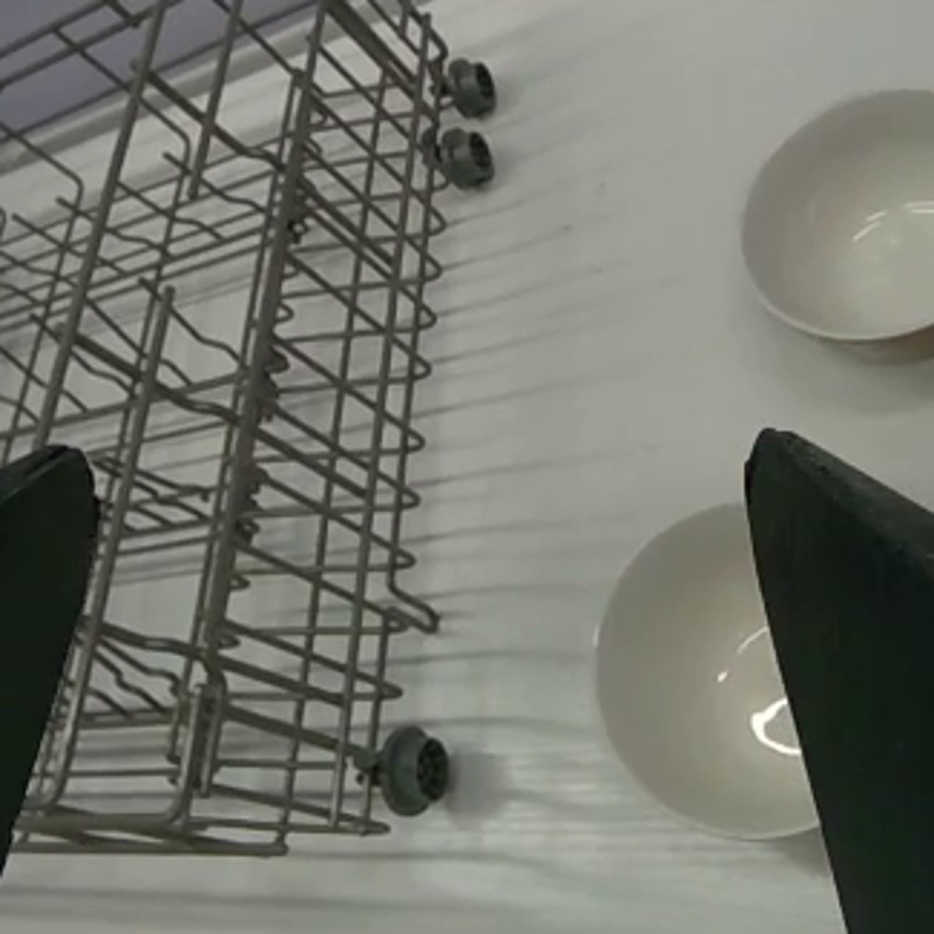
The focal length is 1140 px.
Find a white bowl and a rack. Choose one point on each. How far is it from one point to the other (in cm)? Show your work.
White bowl: pixel (688, 671), depth ≈ 44.2 cm
Rack: pixel (139, 239), depth ≈ 77.3 cm
Difference in the image plane ≈ 36.1 cm
Depth difference = 77.3 - 44.2 = 33.1 cm
Distance = sqrt(difference in the image plane^2 + depth difference^2) = sqrt(36.1^2 + 33.1^2) = 49.0 cm
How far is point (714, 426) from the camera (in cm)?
50.0
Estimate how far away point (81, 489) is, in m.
0.14
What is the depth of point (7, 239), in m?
0.89
